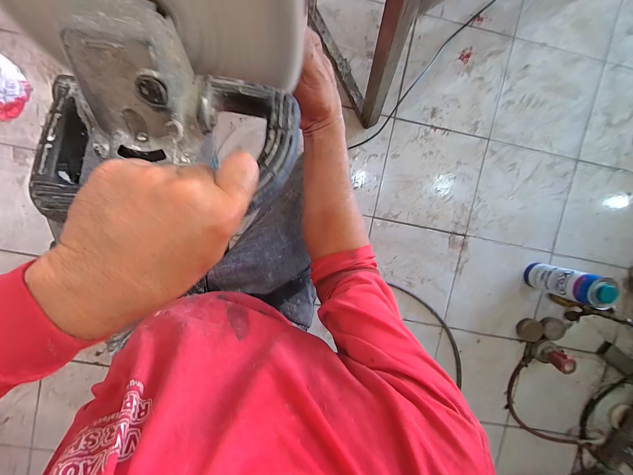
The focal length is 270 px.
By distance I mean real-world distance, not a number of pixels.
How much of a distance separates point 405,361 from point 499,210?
0.770 meters

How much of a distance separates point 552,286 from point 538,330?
0.160 meters

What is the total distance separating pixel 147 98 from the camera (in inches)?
7.85

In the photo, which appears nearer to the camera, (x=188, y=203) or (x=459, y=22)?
(x=188, y=203)

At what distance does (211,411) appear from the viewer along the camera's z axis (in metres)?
0.248

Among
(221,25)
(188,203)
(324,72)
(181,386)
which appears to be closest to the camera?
(188,203)

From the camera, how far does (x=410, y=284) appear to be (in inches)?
34.08

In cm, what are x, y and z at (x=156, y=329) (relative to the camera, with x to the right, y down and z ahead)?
(-21.4, 12.3, 36.7)

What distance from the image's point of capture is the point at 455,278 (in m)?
0.874

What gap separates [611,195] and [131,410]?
1331 mm

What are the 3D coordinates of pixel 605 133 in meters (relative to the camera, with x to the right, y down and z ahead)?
(0.886, -0.318, 0.834)

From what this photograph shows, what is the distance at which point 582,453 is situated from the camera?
984 mm

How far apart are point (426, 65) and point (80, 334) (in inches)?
37.63

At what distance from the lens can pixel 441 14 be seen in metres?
0.786

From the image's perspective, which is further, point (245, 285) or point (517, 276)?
point (517, 276)

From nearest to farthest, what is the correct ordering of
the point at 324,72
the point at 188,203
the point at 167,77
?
the point at 188,203 → the point at 167,77 → the point at 324,72

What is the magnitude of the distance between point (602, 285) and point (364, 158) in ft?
2.296

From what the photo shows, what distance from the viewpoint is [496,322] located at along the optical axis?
2.937 feet

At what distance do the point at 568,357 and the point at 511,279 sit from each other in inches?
10.82

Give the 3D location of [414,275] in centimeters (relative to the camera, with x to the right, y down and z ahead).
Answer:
(31.2, 12.1, 86.6)

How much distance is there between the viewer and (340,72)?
0.762 m

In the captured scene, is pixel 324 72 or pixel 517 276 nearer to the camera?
pixel 324 72

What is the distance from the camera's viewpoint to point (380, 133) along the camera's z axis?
803mm
